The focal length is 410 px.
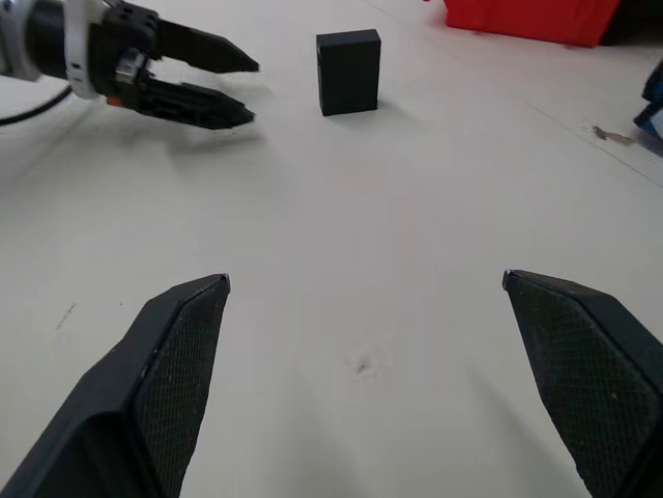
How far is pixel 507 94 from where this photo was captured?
0.335 meters

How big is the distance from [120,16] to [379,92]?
0.195 m

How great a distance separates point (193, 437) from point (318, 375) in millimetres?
106

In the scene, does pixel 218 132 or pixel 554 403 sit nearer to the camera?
pixel 554 403

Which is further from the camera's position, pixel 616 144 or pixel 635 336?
pixel 616 144

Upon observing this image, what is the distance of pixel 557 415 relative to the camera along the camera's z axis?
3.12 inches

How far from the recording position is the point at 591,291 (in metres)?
0.080

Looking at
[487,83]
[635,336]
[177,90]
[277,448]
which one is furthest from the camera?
[487,83]

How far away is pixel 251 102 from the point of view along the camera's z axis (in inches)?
13.04

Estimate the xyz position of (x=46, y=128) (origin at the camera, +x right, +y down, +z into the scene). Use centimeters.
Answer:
(-21.9, -9.4, 31.5)

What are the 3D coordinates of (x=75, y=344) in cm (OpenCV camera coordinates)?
(-11.9, 4.6, 19.3)

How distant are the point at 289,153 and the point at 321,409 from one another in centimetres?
18.1

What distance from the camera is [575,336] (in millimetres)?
74

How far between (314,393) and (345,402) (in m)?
0.013

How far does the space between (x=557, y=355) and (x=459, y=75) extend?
1.105 ft

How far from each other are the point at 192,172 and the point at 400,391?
0.638 ft

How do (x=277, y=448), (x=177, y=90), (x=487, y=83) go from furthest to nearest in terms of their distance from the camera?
(x=487, y=83) > (x=177, y=90) > (x=277, y=448)

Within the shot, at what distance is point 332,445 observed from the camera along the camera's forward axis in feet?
0.509

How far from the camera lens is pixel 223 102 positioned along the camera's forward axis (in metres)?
0.279

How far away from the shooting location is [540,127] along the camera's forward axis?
0.304 meters

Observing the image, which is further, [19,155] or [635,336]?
[19,155]

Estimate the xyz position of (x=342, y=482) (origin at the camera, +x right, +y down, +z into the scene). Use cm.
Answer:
(0.6, 8.3, 14.5)

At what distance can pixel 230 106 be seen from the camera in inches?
11.10
